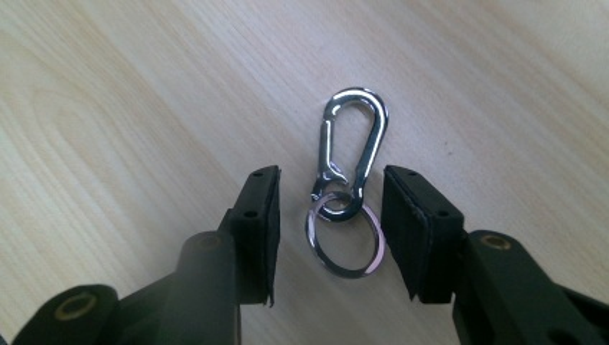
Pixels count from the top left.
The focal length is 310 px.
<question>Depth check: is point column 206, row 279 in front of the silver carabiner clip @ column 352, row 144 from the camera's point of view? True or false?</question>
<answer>true</answer>
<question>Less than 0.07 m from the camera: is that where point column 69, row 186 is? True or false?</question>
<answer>false</answer>
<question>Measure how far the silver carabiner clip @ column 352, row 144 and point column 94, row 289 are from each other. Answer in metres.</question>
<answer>0.089 m</answer>
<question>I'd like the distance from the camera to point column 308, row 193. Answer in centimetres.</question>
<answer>11.7 cm</answer>
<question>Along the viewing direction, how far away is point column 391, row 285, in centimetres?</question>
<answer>11.6 cm</answer>
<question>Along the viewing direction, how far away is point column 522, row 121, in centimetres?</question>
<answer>11.5 cm</answer>
